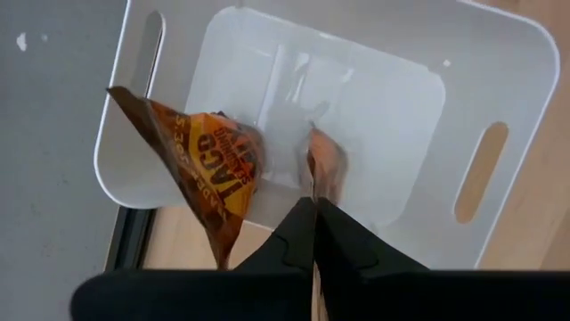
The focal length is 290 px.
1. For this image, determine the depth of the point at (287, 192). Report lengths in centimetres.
21.7 centimetres
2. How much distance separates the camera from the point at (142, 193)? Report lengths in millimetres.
148 millimetres
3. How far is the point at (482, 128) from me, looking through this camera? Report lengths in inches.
8.3 inches
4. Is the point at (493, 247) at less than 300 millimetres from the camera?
Yes
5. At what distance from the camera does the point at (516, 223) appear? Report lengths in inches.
8.6 inches
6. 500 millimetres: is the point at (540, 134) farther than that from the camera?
No
